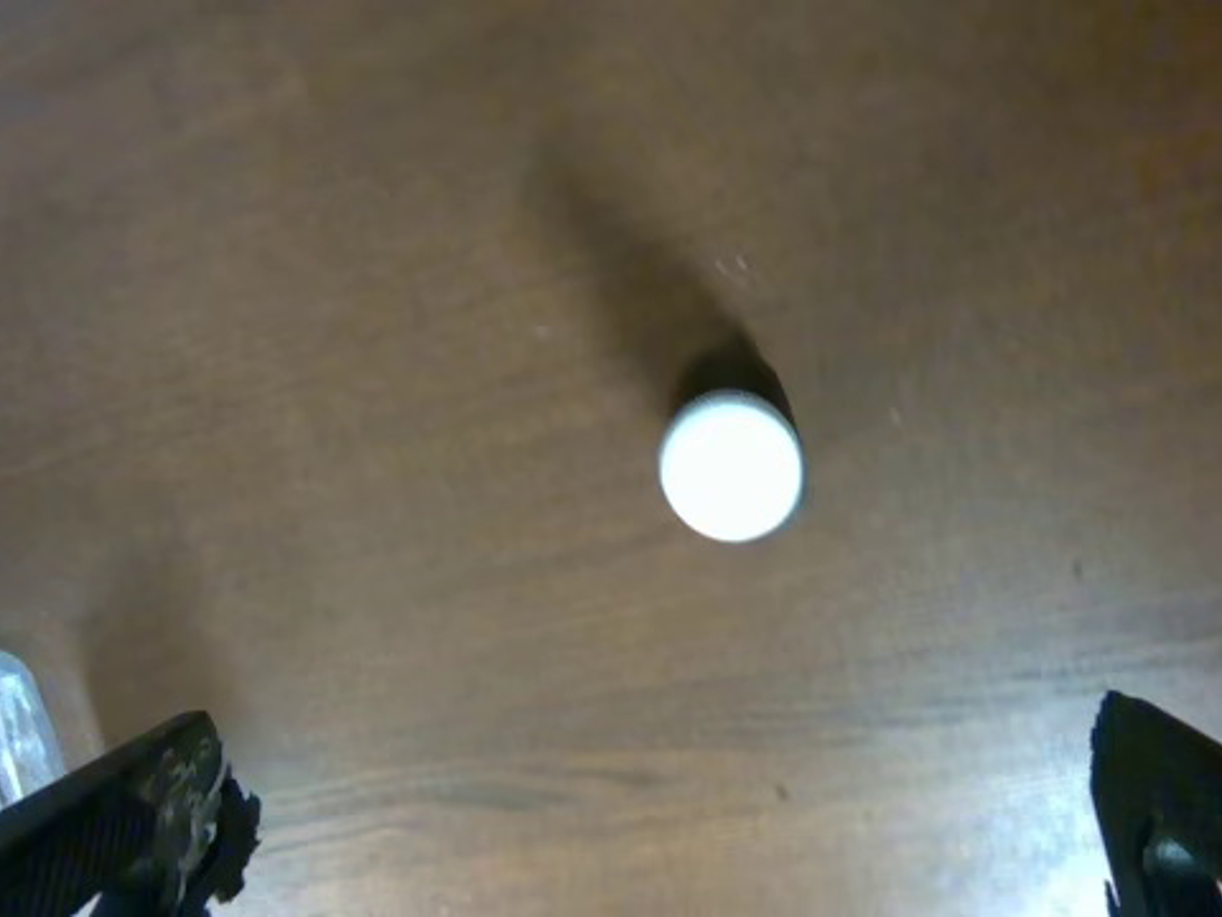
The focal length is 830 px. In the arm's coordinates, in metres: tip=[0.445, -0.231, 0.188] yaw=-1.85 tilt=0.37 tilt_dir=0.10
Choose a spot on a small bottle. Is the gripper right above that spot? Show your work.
Small bottle: at (731, 449)
Spot straight below the gripper: (710, 508)
Gap right in the picture ≈ 0.010 m
Gap up in the picture ≈ 0.030 m
Picture right, in the arm's axes = (cos(yaw), sin(yaw)) = (cos(-1.85), sin(-1.85)) = (-0.276, -0.961)
Picture up, in the arm's axes = (-sin(yaw), cos(yaw)) = (0.961, -0.276)
Move = gap right × picture right + gap up × picture up = 0.010 × (-0.276, -0.961) + 0.030 × (0.961, -0.276) = (0.026, -0.018) m
Target = tip + move = (0.445, -0.231) + (0.026, -0.018) = (0.471, -0.249) m
Length of the move = √(0.026² + (-0.018)²) = 0.032 m
Lined up (within 0.02 m)? 0.032 ≥ 0.02, so no
